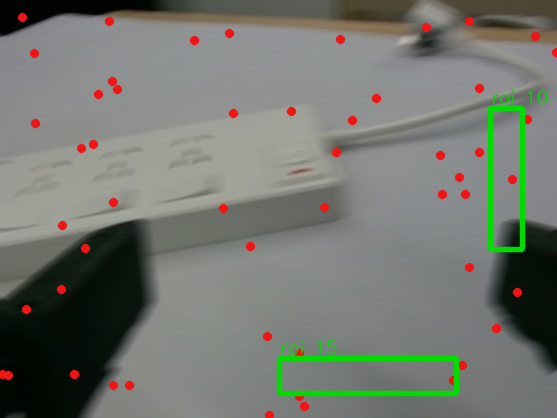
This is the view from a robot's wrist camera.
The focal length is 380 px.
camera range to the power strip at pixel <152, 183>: 0.201 m.
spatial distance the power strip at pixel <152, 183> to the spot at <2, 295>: 0.091 m.
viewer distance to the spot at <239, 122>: 0.238 m.
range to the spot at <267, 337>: 0.153 m.
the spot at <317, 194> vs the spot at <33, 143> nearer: The spot at <317, 194>.
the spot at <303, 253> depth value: 0.184 m.
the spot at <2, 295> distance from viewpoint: 0.189 m.
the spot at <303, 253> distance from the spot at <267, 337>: 0.046 m.
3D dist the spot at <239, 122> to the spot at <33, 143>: 0.186 m.
